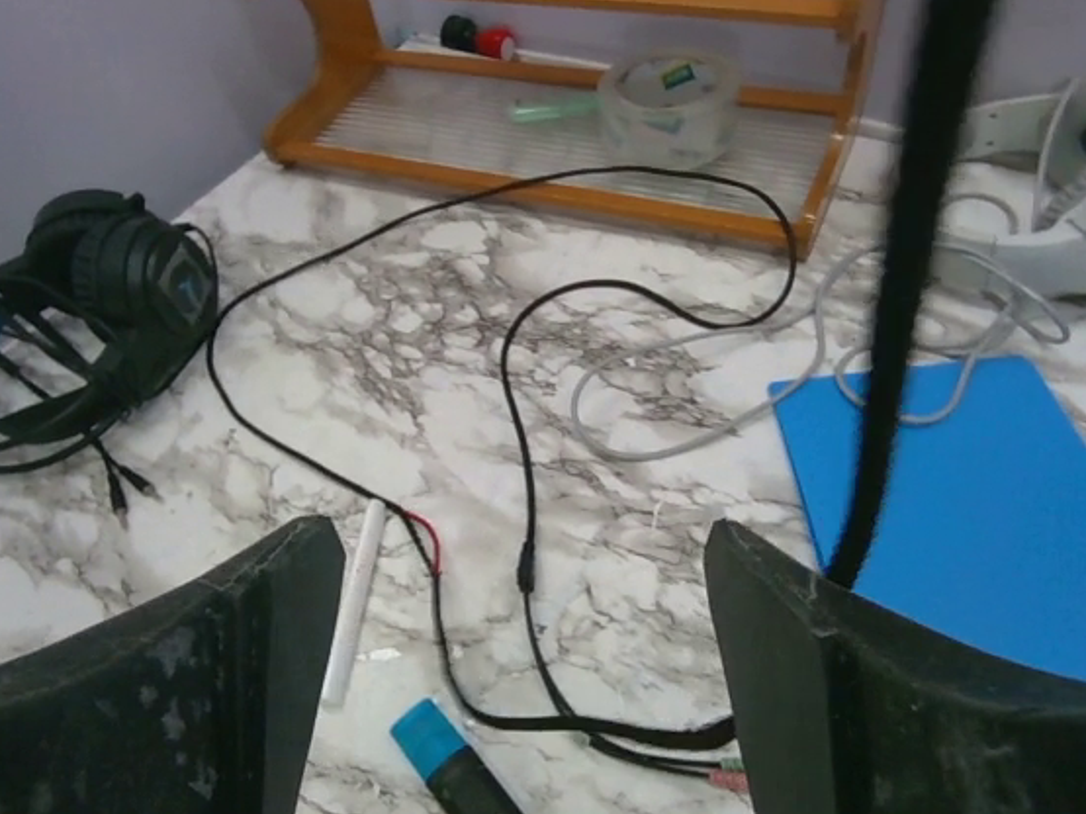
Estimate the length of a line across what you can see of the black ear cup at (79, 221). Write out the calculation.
Real size ≈ 7.9 cm
Endpoints: (32, 274), (107, 192)
Size in pixels = √((107 - 32)² + (274 - 192)²) = 111 px
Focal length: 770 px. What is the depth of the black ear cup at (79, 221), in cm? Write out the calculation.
Depth = focal length · real size / size in pixels = 770 · 7.9 / 111 = 54.8 cm
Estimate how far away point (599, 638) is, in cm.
40.5
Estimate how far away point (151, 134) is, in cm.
70.1
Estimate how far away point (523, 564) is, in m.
0.427
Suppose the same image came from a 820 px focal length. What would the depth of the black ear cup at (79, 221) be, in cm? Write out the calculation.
Depth = focal length · real size / size in pixels = 820 · 7.9 / 111 = 58.4 cm
